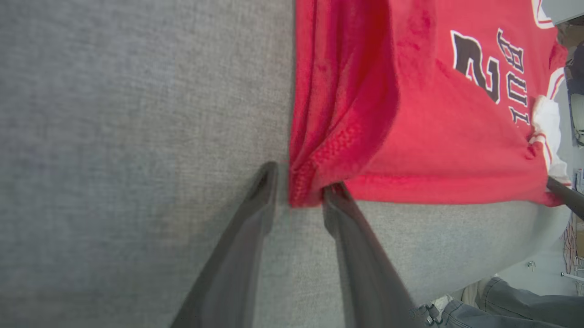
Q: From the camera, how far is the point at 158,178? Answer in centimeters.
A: 7.8 cm.
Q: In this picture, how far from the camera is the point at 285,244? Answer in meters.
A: 0.103 m.
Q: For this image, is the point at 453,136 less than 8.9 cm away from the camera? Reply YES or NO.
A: NO.
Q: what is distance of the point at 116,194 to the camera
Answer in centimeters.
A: 7.3 cm.
